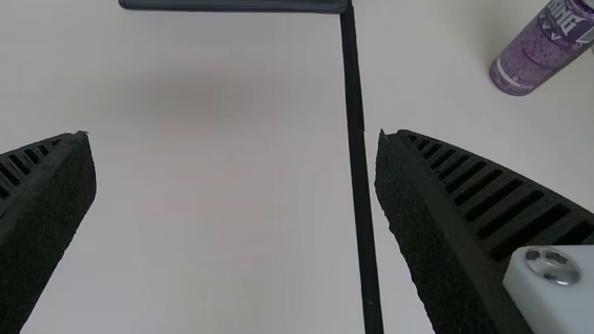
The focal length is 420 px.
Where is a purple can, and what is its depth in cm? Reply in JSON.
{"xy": [548, 41], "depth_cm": 41.0}
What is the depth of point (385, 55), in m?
0.52
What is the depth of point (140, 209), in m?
0.43
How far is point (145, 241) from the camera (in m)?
0.42
